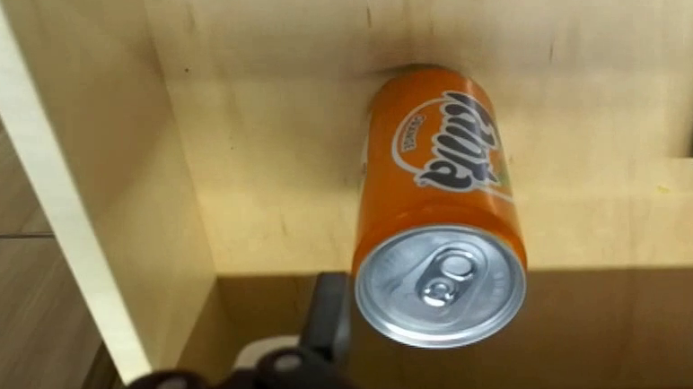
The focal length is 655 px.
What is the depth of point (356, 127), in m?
0.288
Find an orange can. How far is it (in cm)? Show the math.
Location: (441, 197)
Edge pixels: (361, 202), (516, 214)
Size in the image = sqrt((516 - 361)^2 + (214 - 202)^2) = 155 px
Physical size: about 5.1 cm
Depth = focal length * physical size / size in the image = 655 * 5.1 / 155 = 21.6 cm
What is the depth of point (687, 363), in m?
0.385
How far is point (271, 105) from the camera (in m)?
0.281
